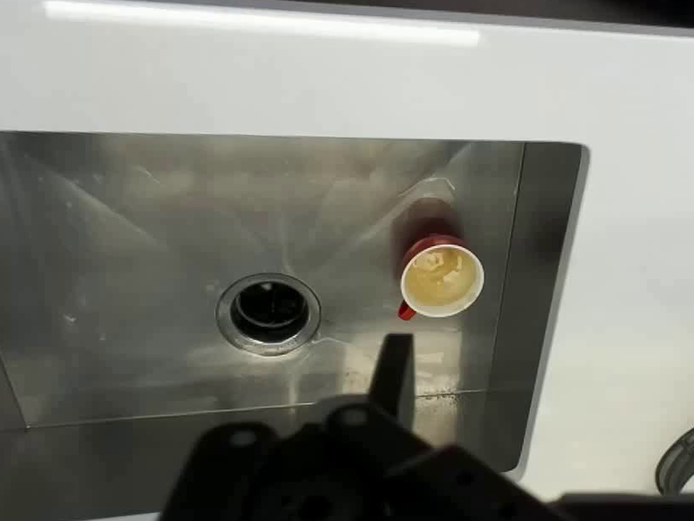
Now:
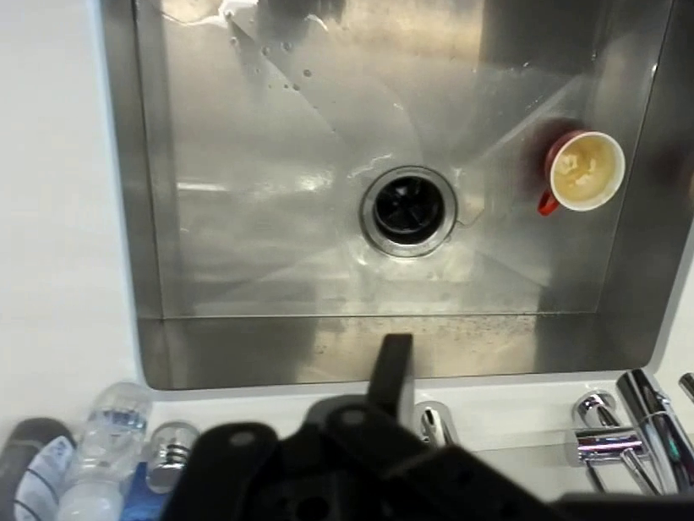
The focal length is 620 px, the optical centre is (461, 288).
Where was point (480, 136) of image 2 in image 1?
[333, 240]
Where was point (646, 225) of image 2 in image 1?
[517, 323]
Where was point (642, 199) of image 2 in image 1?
[516, 293]
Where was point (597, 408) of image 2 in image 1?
hidden
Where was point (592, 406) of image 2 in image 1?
hidden
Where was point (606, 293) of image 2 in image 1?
[494, 375]
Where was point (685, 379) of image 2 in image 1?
out of view
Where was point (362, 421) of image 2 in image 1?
on the gripper
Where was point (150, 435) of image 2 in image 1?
out of view
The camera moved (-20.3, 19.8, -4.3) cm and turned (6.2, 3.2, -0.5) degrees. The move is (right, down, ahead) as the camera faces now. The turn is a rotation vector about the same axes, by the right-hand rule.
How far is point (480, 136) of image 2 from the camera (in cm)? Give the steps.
Same point in image 1: (333, 240)
Lens distortion: small
Without the rotation = (333, 240) rotated by (-6.2, -3.2, 0.5) degrees = (297, 306)
Shift in x = 297 - 480 = -183 px
Pixels from centre = 297 - 461 = -164 px
Depth = (focal length * move right - pixels from centre * move ahead) / shift = (620 * (-20.3) - (-164) * (-4.3)) / (-183) = (-12586 - 705.2) / (-183) = -13291.2 / (-183) = 72.6 cm
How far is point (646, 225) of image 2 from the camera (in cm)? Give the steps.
Same point in image 1: (517, 323)
Lens distortion: small
Without the rotation = (517, 323) rotated by (-6.2, -3.2, 0.5) degrees = (482, 391)
Shift in y = 391 - 225 = 166 px
Pixels from centre = 391 - 288 = 103 px
Depth = (focal length * move down - pixels from centre * move ahead) / shift = (620 * 19.8 - 103 * (-4.3)) / 166 = (12276 - (-442.9)) / 166 = 12718.9 / 166 = 76.6 cm
